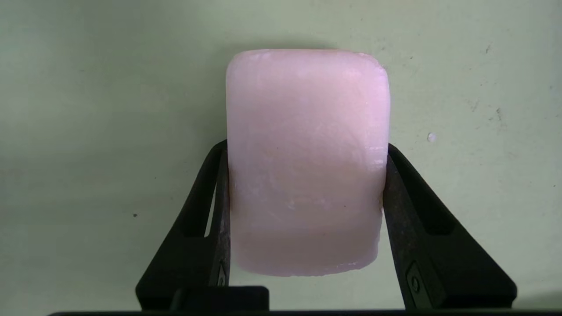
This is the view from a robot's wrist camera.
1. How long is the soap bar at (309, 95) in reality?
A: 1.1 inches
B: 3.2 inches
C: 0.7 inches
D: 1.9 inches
B
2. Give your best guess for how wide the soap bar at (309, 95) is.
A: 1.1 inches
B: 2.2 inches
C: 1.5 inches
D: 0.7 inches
B
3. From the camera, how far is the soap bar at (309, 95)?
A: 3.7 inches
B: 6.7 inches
A
